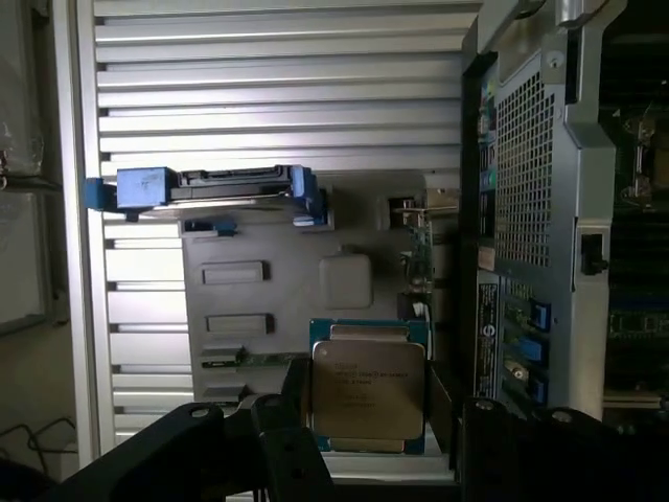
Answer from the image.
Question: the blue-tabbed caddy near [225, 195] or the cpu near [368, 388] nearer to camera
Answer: the cpu

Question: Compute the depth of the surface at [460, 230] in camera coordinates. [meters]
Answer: 0.354 metres

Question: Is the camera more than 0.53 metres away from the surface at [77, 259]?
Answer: no

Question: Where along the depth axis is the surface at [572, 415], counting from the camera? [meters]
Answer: 0.095 metres

